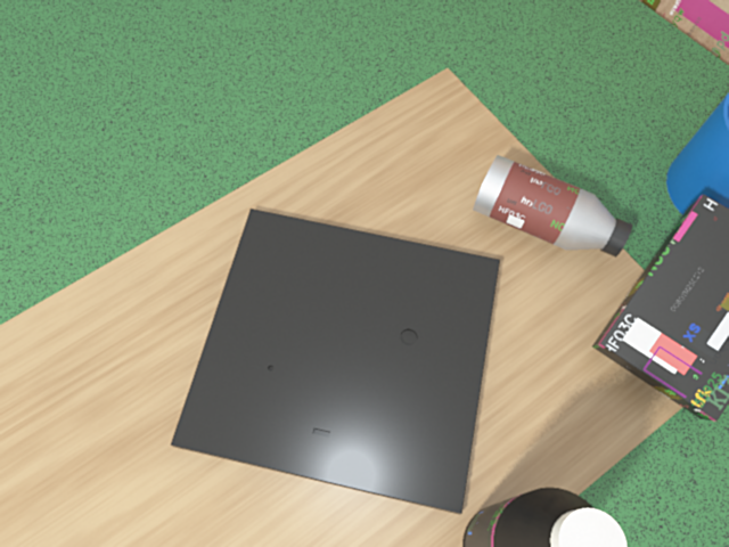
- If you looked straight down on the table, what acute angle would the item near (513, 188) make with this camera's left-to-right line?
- 26°
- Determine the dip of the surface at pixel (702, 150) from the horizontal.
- 90°
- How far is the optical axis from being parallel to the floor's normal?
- 24°
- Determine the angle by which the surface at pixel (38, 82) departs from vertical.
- 90°
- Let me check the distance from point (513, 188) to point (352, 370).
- 7.7 in
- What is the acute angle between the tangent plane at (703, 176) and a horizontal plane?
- 90°
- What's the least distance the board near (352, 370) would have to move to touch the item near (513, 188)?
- 1.2 in
